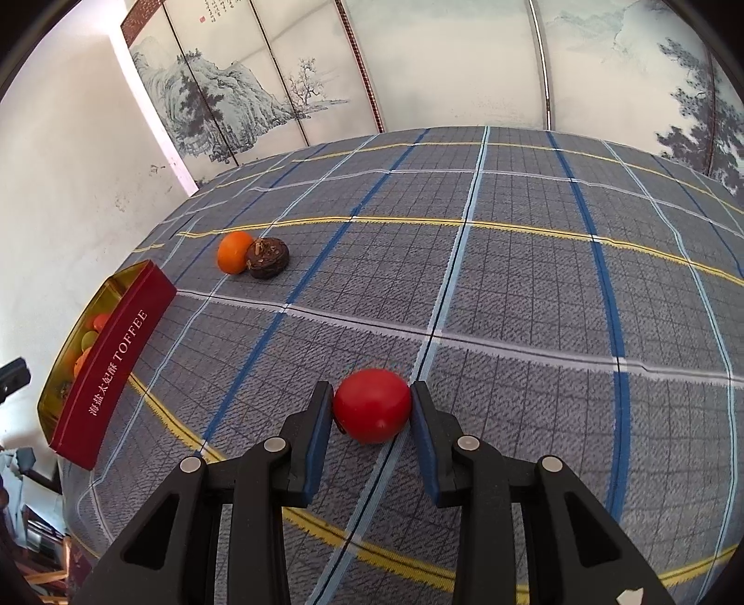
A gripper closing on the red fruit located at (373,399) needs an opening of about 3.0cm.
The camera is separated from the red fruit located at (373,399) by 10.3cm.
